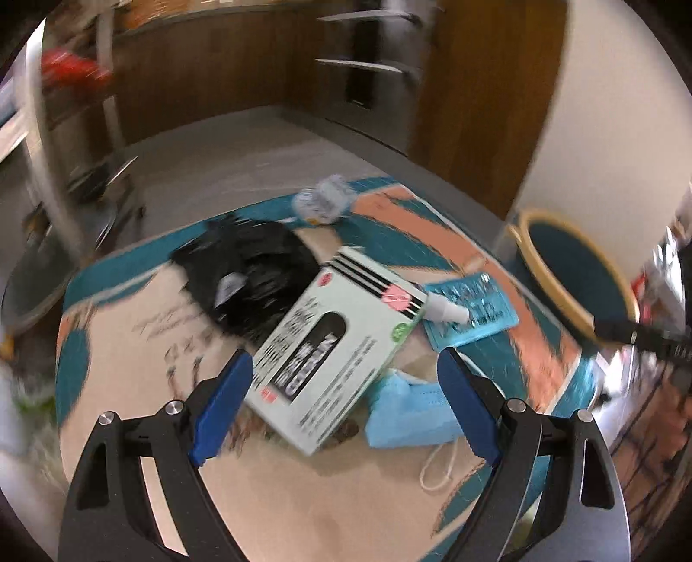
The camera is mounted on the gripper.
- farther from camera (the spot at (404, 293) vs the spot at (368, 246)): the spot at (368, 246)
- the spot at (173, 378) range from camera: 165mm
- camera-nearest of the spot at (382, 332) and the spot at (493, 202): the spot at (382, 332)
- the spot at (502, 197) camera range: 576mm
